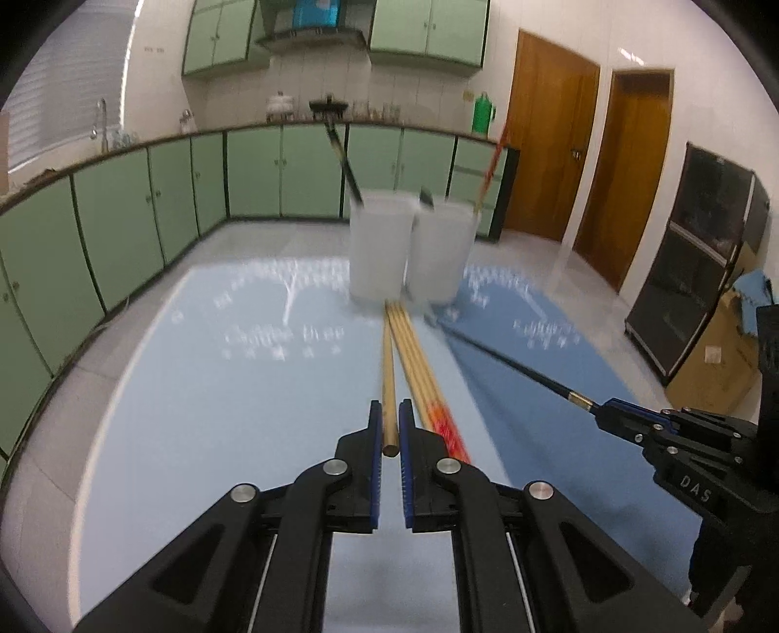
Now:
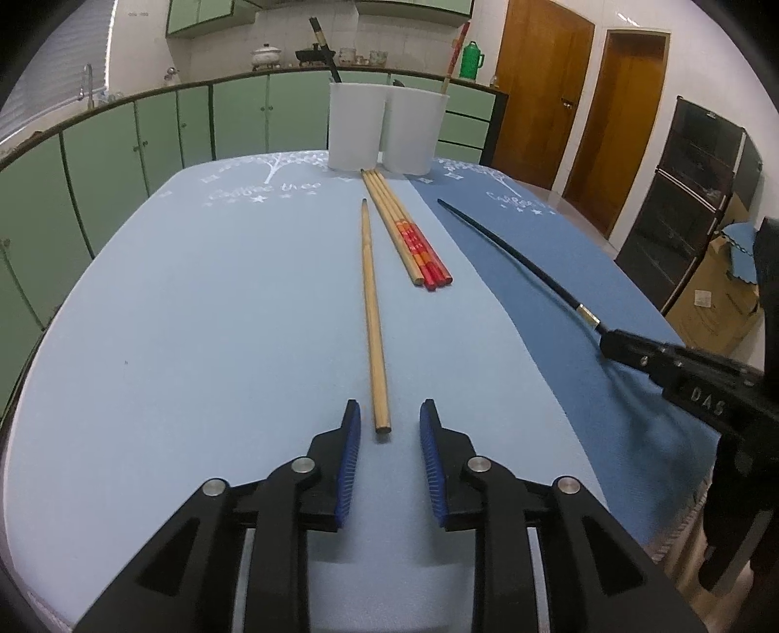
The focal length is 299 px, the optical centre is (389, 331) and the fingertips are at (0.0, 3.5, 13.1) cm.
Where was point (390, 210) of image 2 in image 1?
[419, 379]
